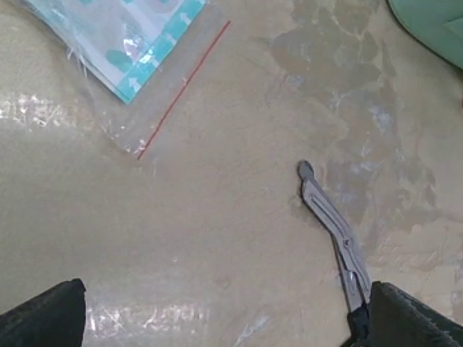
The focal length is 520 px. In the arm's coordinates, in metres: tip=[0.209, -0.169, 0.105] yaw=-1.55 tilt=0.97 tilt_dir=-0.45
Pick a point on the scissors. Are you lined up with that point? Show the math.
Scissors: pixel (348, 255)
Going straight down, the gripper lands at: (115, 259)
Error right in the picture ≈ 0.141 m
Error up in the picture ≈ -0.006 m
Picture right, in the arm's axes = (cos(yaw), sin(yaw)) = (cos(-1.55), sin(-1.55)) = (0.021, -1.000)
Picture up, in the arm's axes = (-sin(yaw), cos(yaw)) = (1.000, 0.021)
Move = error right × picture right + error up × picture up = 0.141 × (0.021, -1.000) + (-0.006) × (1.000, 0.021) = (-0.003, -0.141) m
Target = tip + move = (0.209, -0.169) + (-0.003, -0.141) = (0.206, -0.310) m
Length of the move = √((-0.003)² + (-0.141)²) = 0.141 m
Lined up (within 0.02 m)? 0.141 ≥ 0.02, so no
